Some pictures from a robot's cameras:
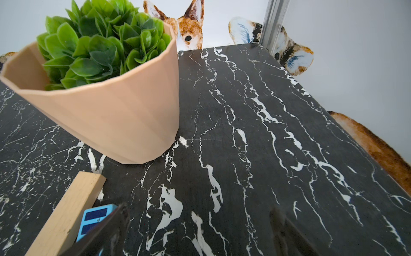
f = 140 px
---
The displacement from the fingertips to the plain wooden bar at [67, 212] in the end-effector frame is fourteen centimetres to the left, five centimetres down and three centimetres forward.
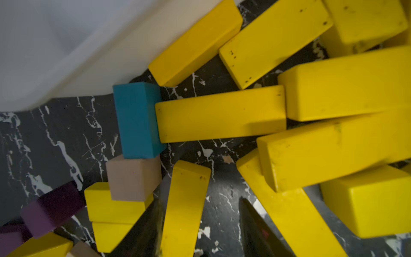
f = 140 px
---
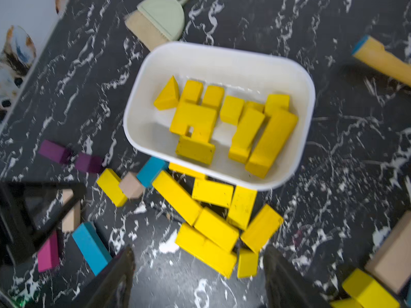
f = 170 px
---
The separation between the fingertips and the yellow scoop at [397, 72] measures thirty-five centimetres.
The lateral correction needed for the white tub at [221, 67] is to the right.
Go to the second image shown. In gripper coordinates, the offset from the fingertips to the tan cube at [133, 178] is five centimetres to the left, one centimetre up and one centimetre forward.
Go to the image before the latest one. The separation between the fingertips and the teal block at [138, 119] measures seven centimetres.
